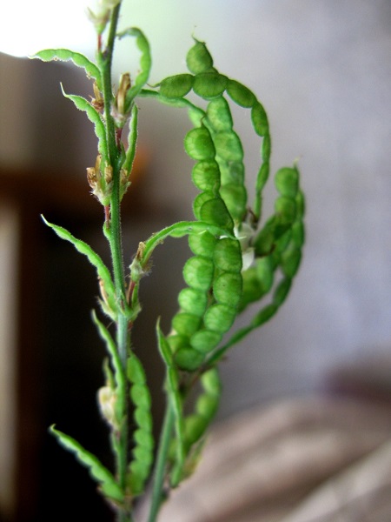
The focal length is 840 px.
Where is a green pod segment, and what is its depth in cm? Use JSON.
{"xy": [202, 411], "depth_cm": 12.9}
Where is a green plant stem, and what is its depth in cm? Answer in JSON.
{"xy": [115, 247], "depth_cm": 10.0}
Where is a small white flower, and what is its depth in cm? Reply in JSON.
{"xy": [245, 244], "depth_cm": 11.4}
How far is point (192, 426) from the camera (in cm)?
12.4
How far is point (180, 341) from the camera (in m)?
0.115
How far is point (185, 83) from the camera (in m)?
0.101
